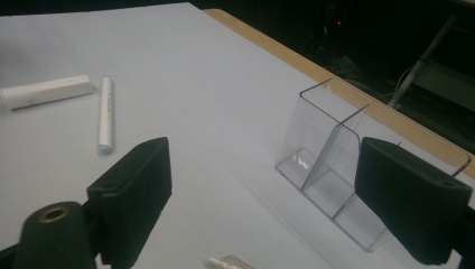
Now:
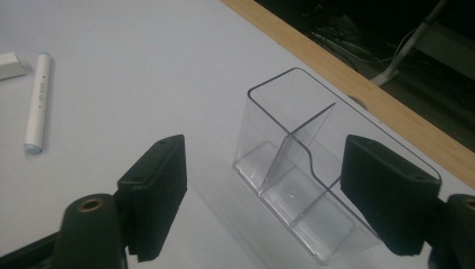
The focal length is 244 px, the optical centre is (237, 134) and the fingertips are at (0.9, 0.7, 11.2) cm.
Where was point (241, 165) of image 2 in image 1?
[282, 167]
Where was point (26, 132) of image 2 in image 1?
[99, 136]
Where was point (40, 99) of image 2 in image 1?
[108, 111]
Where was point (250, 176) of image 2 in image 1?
[291, 176]
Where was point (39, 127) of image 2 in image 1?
[110, 132]
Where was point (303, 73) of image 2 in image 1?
[340, 81]
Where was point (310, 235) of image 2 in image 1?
[352, 226]
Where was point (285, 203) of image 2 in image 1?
[325, 198]
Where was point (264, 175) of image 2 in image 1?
[306, 175]
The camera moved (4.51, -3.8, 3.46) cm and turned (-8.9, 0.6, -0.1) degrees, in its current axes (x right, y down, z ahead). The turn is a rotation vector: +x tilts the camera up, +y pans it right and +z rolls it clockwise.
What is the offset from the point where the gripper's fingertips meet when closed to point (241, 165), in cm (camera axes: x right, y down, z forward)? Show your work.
Match in image 1: (282, 167)
Lens distortion: small
With the camera's turn undone = (282, 167) rotated by (8.9, -0.6, 0.1) degrees = (279, 129)
Shift in x = 279 − 241 = 38 px
Pixels from centre = 279 − 237 = 42 px
Depth = (focal length × move right − pixels from centre × move ahead) / shift = (244 × 4.51 − 42 × 3.46) / 38 = (1100.44 − 145.32) / 38 = 955.12 / 38 = 25.1 cm
Right of the camera = (x − centre x) × depth / focal length = (241 − 237) × 25.1 / 244 = 0.4 cm
Down from the camera = (y − centre y) × depth / focal length = (165 − 134) × 25.1 / 244 = 3.2 cm
Offset = (right, down, depth) − fingertips = (0.4, 3.2, 25.1) − (0.9, 0.7, 11.2) = (-0.5, 2.5, 13.9) cm
Between the fingers? no
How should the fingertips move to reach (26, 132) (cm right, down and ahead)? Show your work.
Match in image 1: (99, 136)
Lens distortion: small
With the camera's turn undone = (99, 136) rotated by (8.9, -0.6, 0.1) degrees = (94, 97)
Shift in x = 94 − 26 = 68 px
Pixels from centre = 94 − 237 = -143 px
Depth = (focal length × move right − pixels from centre × move ahead) / shift = (244 × 4.51 − (-143) × 3.46) / 68 = (1100.44 − (-494.78)) / 68 = 1595.22 / 68 = 23.5 cm
Right of the camera ≈ -20.5 cm
Down from the camera ≈ -0.1 cm
Offset = (right, down, depth) − fingertips = (-20.5, -0.1, 23.5) − (0.9, 0.7, 11.2) = (-21.4, -0.8, 12.3) cm
Between the fingers? no
